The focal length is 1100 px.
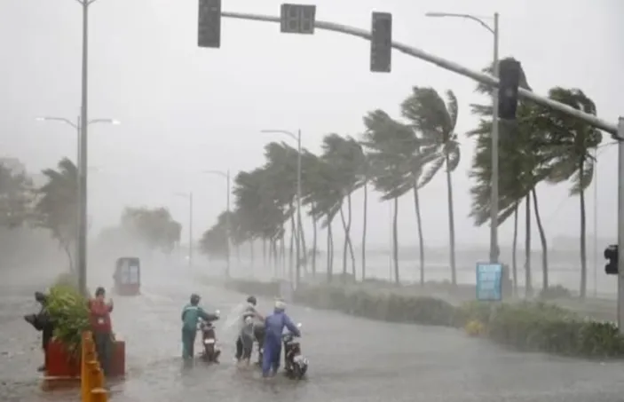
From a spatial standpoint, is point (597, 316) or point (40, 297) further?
point (597, 316)

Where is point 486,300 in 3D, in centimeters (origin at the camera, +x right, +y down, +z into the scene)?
(491, 279, 3088)

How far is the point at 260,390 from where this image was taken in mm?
18641

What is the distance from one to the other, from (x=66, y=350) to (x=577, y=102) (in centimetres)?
2412

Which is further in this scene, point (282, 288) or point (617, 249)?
point (282, 288)

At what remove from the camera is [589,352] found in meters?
24.5

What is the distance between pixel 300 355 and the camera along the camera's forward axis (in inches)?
812

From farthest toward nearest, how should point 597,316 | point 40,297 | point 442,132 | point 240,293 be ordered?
1. point 240,293
2. point 442,132
3. point 597,316
4. point 40,297

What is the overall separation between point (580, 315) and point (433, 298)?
8.04 metres

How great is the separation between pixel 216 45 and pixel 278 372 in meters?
7.59

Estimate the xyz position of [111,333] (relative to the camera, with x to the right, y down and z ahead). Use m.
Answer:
(-3.68, 2.43, 20.19)

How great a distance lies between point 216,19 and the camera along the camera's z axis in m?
16.7

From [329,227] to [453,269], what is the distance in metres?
21.8

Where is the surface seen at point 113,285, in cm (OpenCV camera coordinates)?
(-1272, 539, 7031)

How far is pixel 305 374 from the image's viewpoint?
21109 millimetres

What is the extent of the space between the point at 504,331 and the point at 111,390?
1327 centimetres

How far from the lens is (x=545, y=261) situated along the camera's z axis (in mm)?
44938

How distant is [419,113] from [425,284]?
1554 cm

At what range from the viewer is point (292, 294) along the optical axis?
5366 cm

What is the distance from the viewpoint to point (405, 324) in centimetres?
3806

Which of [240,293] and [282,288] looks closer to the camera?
[282,288]

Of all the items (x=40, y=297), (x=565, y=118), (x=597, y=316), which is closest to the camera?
(x=40, y=297)

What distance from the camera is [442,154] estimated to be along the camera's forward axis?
50.9 metres
